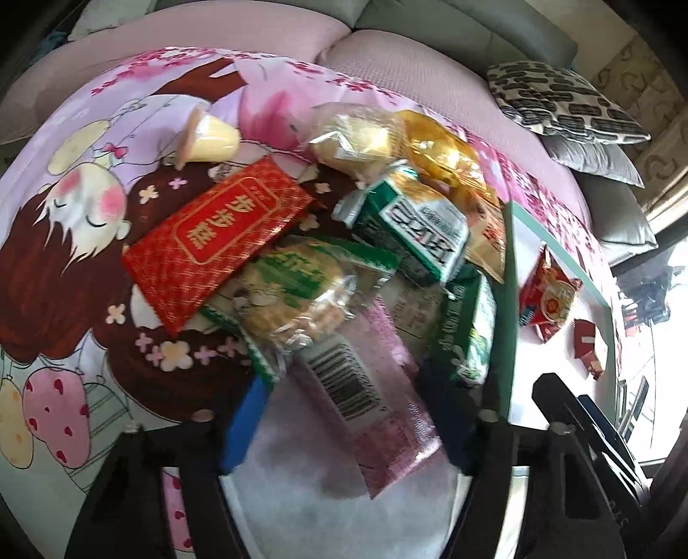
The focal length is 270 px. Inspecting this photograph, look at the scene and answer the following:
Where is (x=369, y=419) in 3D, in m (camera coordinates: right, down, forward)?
(0.011, 0.051, 0.101)

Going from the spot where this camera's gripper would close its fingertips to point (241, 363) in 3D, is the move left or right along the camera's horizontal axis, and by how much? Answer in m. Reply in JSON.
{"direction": "left", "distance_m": 0.049}

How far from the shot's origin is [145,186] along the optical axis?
0.409 ft

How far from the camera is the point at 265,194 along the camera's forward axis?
0.464 ft

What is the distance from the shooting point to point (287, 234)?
0.486 feet

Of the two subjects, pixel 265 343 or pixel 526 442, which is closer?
pixel 526 442

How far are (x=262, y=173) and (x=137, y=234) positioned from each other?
8.5cm

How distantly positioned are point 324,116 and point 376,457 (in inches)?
7.38

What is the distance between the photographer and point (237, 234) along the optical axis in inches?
5.12

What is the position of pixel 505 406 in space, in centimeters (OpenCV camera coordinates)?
(9.9, 6.8, 12.9)

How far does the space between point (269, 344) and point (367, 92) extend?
294 mm

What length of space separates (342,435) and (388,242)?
94mm

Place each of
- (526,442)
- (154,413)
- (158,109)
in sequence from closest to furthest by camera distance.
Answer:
(526,442), (154,413), (158,109)

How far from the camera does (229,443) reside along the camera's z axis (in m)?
0.063

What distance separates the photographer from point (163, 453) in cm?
5.7

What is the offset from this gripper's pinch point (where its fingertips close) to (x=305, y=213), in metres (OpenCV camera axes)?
(-0.022, -0.083, 0.020)

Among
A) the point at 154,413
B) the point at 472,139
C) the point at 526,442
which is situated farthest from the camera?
the point at 472,139

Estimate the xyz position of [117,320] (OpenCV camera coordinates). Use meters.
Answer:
(-0.119, 0.013, 0.102)

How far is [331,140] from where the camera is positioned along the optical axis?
0.137 meters

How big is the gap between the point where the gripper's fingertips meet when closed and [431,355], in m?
0.047

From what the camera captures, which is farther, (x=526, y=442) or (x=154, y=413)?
(x=154, y=413)

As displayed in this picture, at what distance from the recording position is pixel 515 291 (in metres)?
0.158

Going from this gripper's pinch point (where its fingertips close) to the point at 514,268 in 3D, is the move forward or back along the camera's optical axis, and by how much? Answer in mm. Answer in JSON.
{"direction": "forward", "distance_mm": 35}

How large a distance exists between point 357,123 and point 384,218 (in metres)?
0.074

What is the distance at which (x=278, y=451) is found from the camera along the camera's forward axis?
0.110 m

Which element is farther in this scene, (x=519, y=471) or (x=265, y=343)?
(x=519, y=471)

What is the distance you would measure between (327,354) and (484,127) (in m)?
0.445
